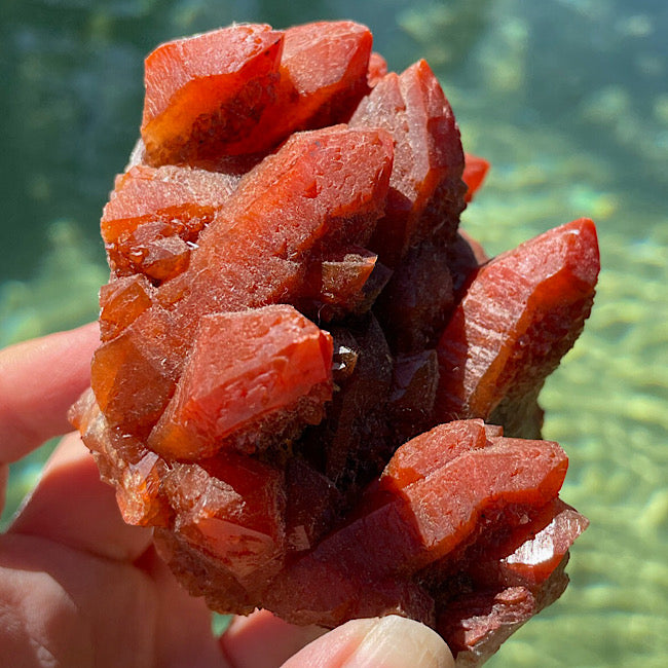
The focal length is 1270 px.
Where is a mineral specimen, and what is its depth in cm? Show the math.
Position in the image: (329, 345)
Opposite edges: (216, 32), (462, 664)
Apparent size = √((462 − 216)² + (664 − 32)²) = 678 px
True size ≈ 9.2 cm
Depth = focal length × true size / apparent size = 1270 × 9.2 / 678 = 17.2 cm
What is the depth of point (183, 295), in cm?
16.7
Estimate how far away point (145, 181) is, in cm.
17.5
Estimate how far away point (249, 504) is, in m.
0.165
